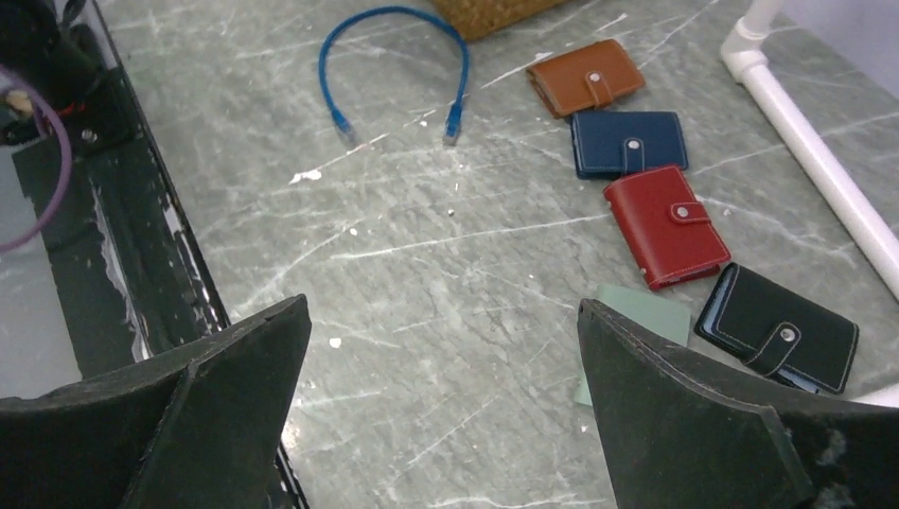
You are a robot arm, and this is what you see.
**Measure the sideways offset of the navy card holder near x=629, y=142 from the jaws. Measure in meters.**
The lateral shift required before the jaws line up with the navy card holder near x=629, y=142 is 0.171 m to the right.

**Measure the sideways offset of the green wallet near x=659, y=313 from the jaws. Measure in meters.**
The lateral shift required before the jaws line up with the green wallet near x=659, y=313 is 0.174 m to the right.

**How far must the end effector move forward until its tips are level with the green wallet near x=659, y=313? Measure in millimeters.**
Ignoring sideways offset, the green wallet near x=659, y=313 is ahead of the fingertips along the gripper's pointing direction by 126 mm.

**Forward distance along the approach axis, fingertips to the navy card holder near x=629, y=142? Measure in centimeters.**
The axial distance from the jaws to the navy card holder near x=629, y=142 is 28.8 cm.

